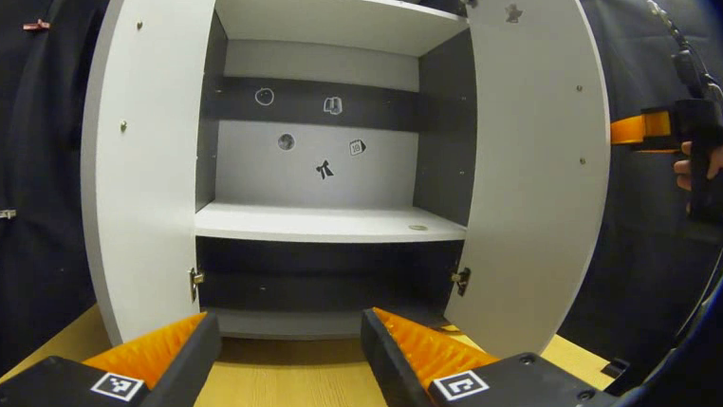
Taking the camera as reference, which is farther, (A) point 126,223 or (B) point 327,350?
(B) point 327,350

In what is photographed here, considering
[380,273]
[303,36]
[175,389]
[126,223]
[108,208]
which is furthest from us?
[380,273]

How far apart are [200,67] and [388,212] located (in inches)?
19.69

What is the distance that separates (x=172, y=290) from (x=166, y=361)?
10.62 inches

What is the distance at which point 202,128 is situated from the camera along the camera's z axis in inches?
17.90

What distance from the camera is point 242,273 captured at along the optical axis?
0.671 metres

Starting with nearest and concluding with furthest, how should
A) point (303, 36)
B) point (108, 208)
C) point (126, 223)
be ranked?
point (108, 208), point (126, 223), point (303, 36)

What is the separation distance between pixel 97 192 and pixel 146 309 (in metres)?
0.154

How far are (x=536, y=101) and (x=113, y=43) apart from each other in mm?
486

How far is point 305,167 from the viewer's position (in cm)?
70.2

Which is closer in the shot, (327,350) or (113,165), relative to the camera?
(113,165)

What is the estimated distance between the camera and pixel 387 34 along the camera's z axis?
1.911 feet

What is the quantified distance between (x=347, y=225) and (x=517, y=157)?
12.08 inches

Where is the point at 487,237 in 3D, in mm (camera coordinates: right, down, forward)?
(211, 67, 474)

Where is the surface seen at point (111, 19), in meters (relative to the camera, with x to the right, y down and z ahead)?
(-0.169, -0.148, 0.120)

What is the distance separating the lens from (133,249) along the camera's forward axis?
20.4 centimetres

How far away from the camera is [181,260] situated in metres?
0.339

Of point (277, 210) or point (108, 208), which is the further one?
point (277, 210)

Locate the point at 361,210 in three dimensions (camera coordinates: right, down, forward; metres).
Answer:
(0.002, 0.017, 0.693)

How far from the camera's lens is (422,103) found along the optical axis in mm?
728

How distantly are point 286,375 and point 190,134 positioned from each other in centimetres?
52.5

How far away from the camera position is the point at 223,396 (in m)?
0.394

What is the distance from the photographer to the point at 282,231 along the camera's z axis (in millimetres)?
440
